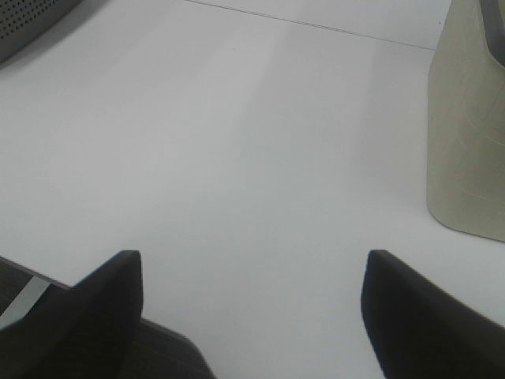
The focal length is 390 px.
the beige bin near (467, 73) left/right from fingers - 19.3 centimeters right.
the beige bin near (467, 73) observed depth - 34.9 centimeters.
the beige bin near (467, 73) above/below tool axis (wrist cam) - 3.2 centimeters up.
